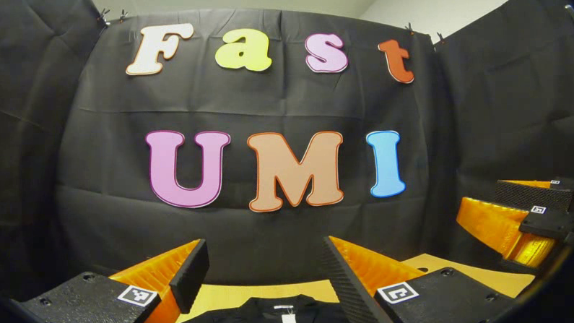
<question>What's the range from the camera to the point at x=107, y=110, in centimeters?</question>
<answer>65.7 cm</answer>
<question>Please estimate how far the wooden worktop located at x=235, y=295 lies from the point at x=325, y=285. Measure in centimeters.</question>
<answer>30.7 cm</answer>
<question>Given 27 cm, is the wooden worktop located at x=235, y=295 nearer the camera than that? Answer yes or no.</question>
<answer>No</answer>
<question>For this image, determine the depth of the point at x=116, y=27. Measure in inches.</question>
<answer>27.1 in</answer>
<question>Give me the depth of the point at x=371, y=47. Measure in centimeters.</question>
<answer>85.5 cm</answer>
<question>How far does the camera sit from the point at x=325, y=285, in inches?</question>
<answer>27.5 in</answer>
